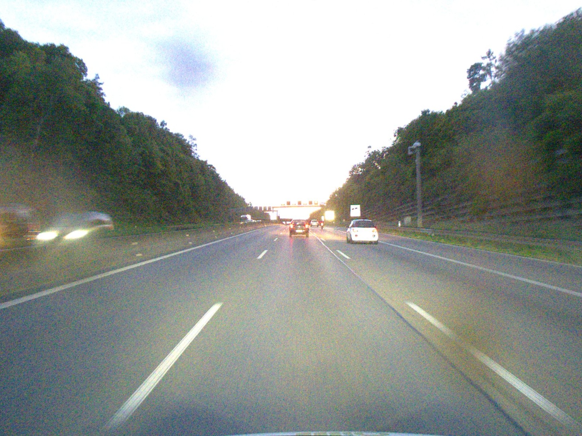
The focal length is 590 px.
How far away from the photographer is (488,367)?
6.10m

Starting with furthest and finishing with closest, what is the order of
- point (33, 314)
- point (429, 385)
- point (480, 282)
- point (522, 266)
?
point (522, 266), point (480, 282), point (33, 314), point (429, 385)

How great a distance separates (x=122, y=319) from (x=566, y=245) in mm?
18858

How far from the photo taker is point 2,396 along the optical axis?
5169 millimetres

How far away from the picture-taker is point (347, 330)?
8134 millimetres

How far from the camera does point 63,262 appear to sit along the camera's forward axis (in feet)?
48.7

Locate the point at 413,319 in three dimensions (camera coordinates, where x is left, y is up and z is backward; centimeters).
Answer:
(-188, -149, -900)

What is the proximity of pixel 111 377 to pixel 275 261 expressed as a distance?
14.7 meters

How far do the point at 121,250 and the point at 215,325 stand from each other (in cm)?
1214

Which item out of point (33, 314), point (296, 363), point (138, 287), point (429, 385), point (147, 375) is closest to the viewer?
point (429, 385)

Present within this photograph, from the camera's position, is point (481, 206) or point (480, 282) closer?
point (480, 282)

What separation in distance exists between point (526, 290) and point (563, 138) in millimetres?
25196

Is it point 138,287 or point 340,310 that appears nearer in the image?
point 340,310

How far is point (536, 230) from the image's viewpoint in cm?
3027

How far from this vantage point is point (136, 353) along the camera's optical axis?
266 inches

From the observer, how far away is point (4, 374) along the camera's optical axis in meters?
5.88

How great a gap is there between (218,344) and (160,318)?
2.11 meters

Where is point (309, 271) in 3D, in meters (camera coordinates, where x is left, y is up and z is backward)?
(-0.54, -1.47, -16.90)

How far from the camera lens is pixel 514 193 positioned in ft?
129

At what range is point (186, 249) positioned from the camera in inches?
1102

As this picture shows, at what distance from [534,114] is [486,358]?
45412 millimetres

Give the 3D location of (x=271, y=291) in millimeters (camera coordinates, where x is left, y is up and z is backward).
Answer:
(394, -1468, -12272)
